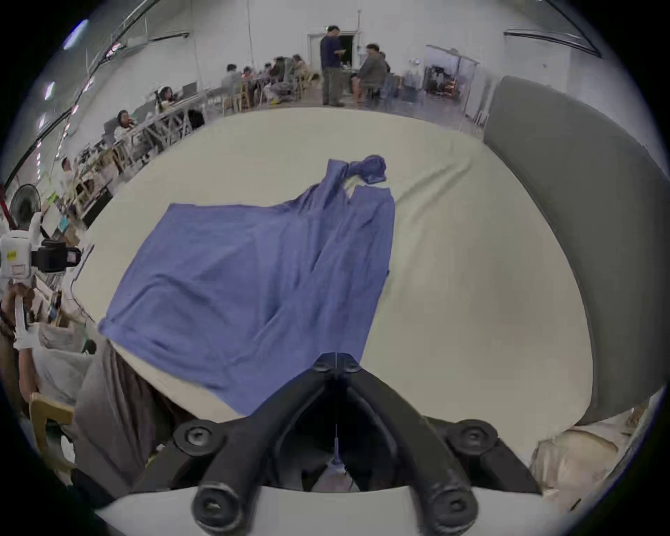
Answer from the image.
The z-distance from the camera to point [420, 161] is 541 millimeters.
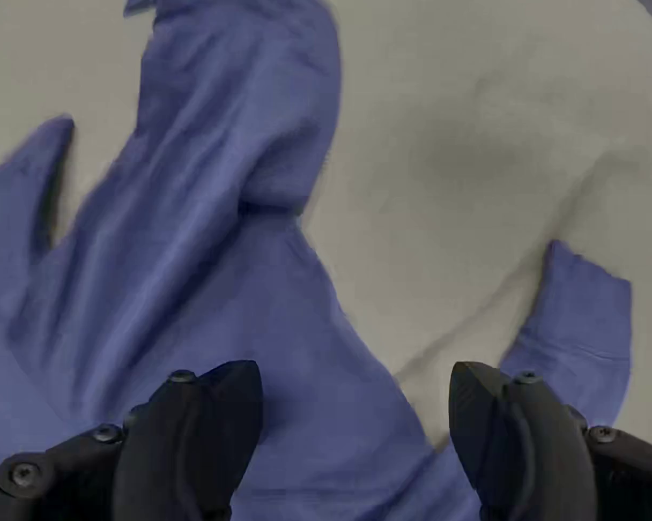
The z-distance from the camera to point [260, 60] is 167 millimeters.
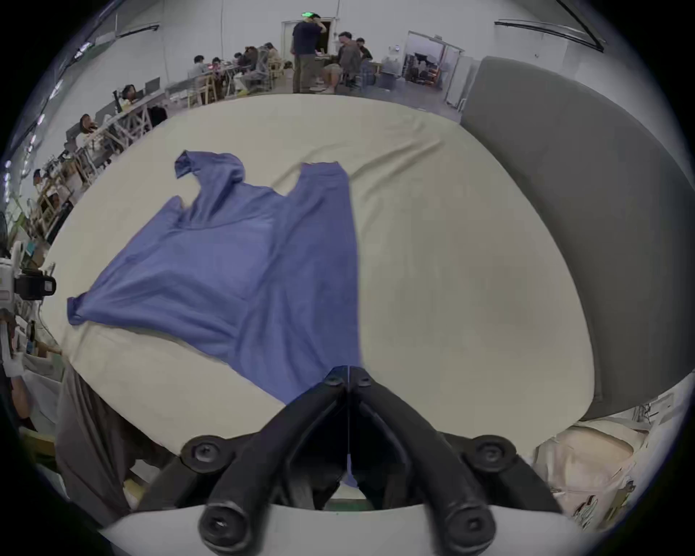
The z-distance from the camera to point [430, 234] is 322 millimeters.
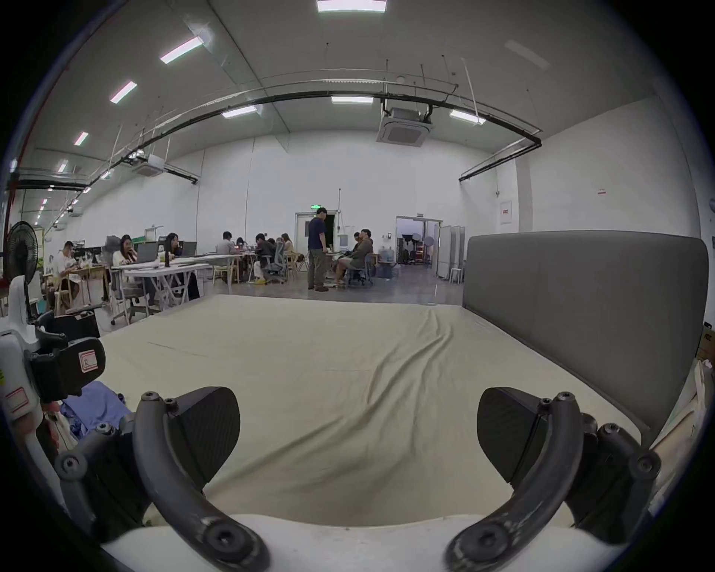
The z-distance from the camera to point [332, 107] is 4976 millimeters.
